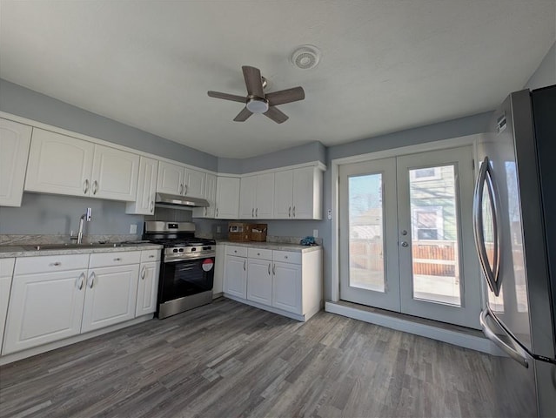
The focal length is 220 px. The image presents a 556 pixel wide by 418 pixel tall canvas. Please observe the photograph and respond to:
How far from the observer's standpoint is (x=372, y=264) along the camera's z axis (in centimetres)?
305

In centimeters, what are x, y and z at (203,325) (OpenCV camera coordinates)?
(-91, 141, 265)

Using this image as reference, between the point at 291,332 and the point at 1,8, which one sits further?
the point at 291,332

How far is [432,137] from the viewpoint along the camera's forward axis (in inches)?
107

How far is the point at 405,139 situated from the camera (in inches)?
114

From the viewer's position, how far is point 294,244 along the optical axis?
3629 mm

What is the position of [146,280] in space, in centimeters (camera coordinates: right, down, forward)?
(-162, 88, 269)

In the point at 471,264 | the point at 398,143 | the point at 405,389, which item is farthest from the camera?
the point at 398,143

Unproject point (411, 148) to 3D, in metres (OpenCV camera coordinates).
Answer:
(1.72, -0.78, 2.81)

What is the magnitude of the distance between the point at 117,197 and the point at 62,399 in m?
2.00

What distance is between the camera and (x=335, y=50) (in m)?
1.62

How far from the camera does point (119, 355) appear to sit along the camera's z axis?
2018 mm

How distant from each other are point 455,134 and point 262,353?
3.23 m

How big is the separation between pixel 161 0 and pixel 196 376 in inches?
104

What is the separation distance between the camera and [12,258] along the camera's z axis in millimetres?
1820

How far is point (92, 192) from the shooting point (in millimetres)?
2552

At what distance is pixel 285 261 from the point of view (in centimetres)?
301

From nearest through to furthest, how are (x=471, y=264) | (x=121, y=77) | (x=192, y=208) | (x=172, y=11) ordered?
(x=172, y=11) < (x=121, y=77) < (x=471, y=264) < (x=192, y=208)

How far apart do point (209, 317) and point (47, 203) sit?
2279 millimetres

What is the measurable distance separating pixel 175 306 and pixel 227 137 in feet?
8.07

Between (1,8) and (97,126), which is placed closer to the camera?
(1,8)

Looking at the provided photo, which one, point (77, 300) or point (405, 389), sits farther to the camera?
point (77, 300)

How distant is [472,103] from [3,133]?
4576 mm
